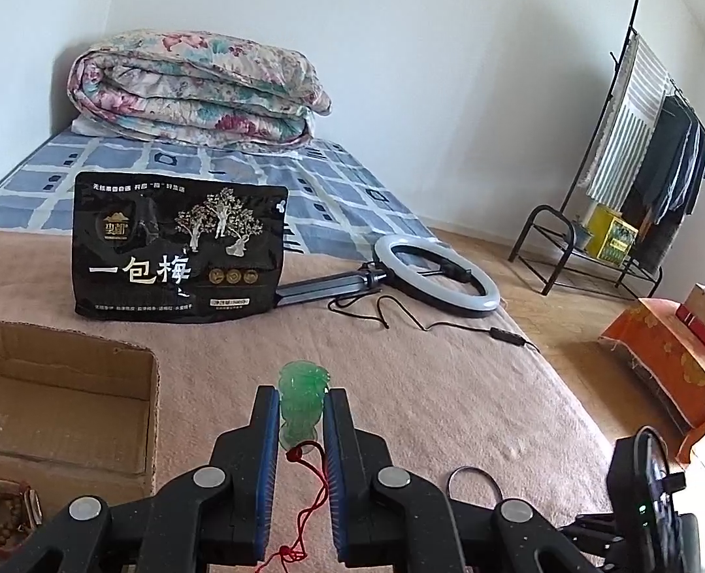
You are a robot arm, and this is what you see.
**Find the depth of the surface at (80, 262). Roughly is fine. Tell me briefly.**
The camera sees the surface at (80, 262) at a depth of 1 ft.

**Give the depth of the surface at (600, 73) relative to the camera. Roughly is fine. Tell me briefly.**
From where the picture was taken, the surface at (600, 73) is about 6 ft away.

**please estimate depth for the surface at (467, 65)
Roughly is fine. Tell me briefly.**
The camera is separated from the surface at (467, 65) by 5 ft.

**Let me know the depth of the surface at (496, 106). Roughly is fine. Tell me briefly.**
The surface at (496, 106) has a depth from the camera of 6 ft.

